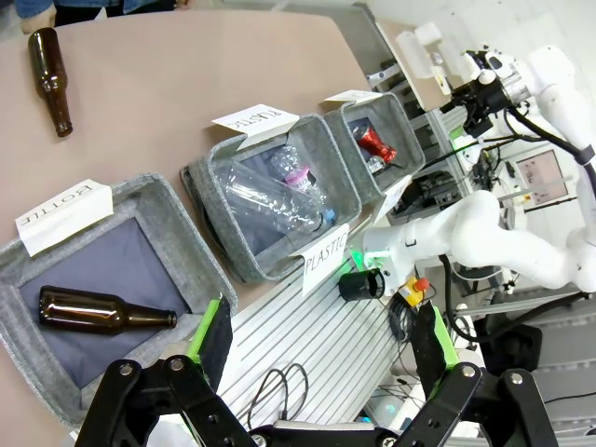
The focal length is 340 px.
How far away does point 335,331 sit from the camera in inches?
26.45

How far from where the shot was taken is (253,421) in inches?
19.53

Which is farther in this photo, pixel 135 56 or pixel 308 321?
pixel 308 321

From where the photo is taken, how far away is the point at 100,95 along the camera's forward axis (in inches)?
15.11

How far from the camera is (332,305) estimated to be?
685mm

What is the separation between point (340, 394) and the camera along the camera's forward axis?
63.0cm

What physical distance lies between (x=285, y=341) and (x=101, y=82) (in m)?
0.52

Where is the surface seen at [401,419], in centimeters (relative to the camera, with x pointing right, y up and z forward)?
(23.2, -42.8, 70.7)

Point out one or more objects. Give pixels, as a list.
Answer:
- can basket [402, 122]

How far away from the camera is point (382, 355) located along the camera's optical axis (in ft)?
2.44

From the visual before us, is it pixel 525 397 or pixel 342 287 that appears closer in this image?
pixel 525 397

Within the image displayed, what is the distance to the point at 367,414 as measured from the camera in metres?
0.68

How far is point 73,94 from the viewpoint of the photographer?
13.92 inches

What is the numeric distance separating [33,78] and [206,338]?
0.48m

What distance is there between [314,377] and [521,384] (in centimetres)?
56.4

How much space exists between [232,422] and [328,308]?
61.0 centimetres

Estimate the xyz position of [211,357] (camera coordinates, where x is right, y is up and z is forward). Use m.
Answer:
(-0.034, -0.042, 0.115)

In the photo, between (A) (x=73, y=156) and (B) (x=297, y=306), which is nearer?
(A) (x=73, y=156)
